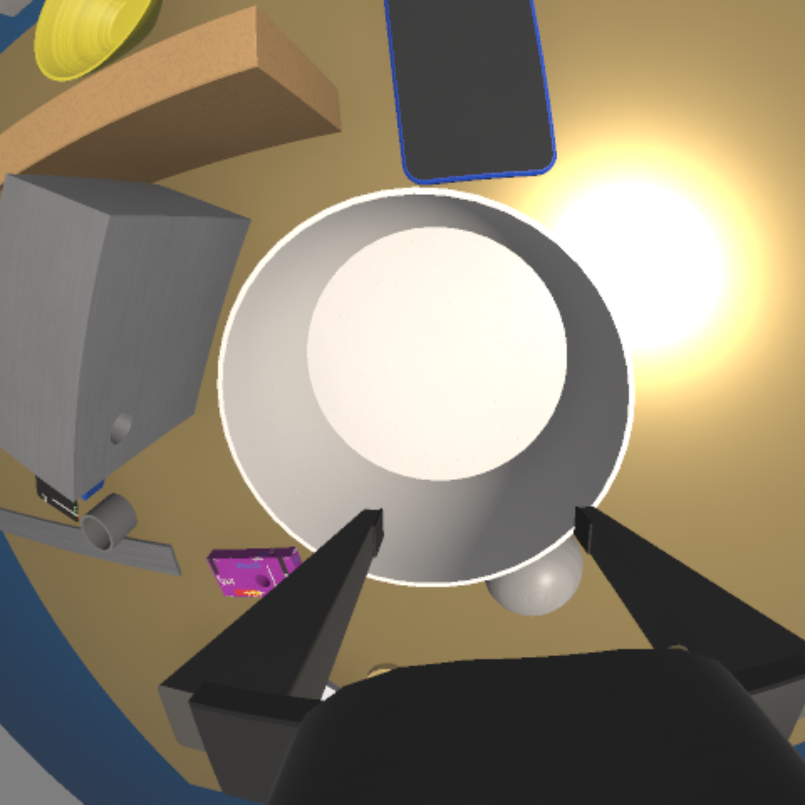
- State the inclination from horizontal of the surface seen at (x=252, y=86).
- 90 deg
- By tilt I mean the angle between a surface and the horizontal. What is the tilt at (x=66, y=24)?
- 55 deg
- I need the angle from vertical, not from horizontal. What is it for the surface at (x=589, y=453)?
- 3 deg
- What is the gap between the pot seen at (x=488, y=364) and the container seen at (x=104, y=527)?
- 176 mm
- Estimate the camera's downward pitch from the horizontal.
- 69 deg
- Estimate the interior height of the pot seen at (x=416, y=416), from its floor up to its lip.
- 80 mm
